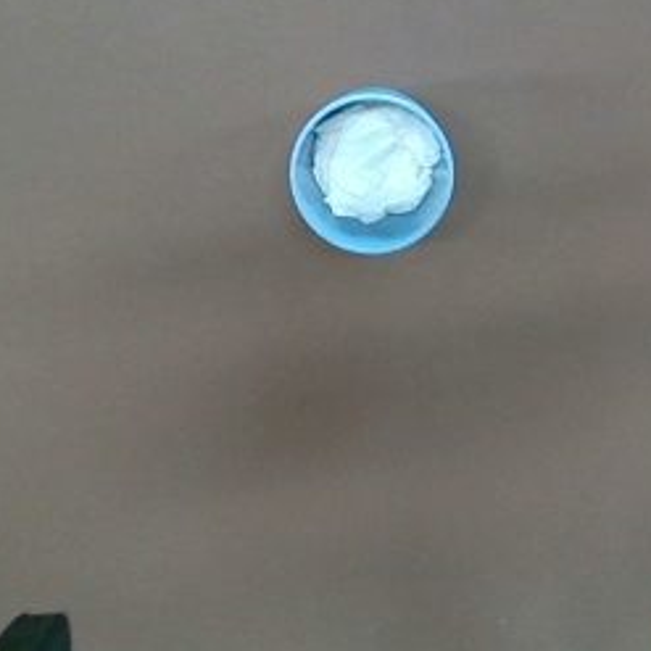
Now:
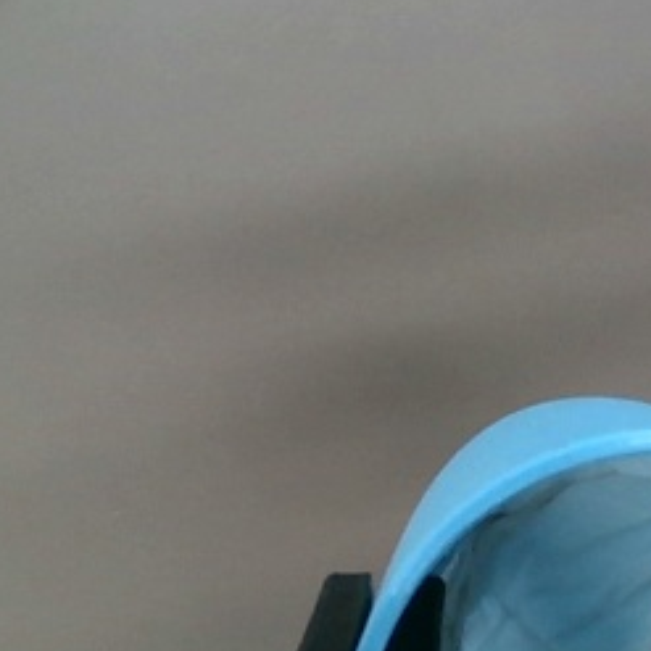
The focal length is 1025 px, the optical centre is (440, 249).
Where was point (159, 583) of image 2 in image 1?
[152, 375]
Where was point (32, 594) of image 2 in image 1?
[44, 379]
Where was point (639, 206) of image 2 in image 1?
[566, 75]
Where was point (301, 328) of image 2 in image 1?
[285, 160]
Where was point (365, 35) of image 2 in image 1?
out of view
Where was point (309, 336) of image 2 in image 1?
hidden
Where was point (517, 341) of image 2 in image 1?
[462, 182]
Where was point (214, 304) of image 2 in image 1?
[214, 136]
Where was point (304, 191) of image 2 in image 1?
[294, 44]
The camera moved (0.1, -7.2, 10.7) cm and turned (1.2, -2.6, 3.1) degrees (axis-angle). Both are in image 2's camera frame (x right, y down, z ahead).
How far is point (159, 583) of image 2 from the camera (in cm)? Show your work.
Same point in image 1: (152, 375)
Lens distortion: small
With the camera's turn undone = (152, 375) rotated by (-1.2, 2.6, -3.1) degrees = (209, 409)
Parallax in y = 409 - 583 = -174 px
Pixels from centre = 409 - 249 = 160 px
Depth = (focal length * move down - pixels from centre * move ahead) / parallax = (1025 * (-7.2) - 160 * 10.7) / (-174) = (-7380 - 1712) / (-174) = -9092 / (-174) = 52.3 cm
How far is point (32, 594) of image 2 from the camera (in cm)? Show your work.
Same point in image 1: (44, 379)
Lens distortion: small
With the camera's turn undone = (44, 379) rotated by (-1.2, 2.6, -3.1) degrees = (103, 418)
Parallax in y = 418 - 594 = -176 px
Pixels from centre = 418 - 249 = 169 px
Depth = (focal length * move down - pixels from centre * move ahead) / parallax = (1025 * (-7.2) - 169 * 10.7) / (-176) = (-7380 - 1808.3) / (-176) = -9188.3 / (-176) = 52.2 cm
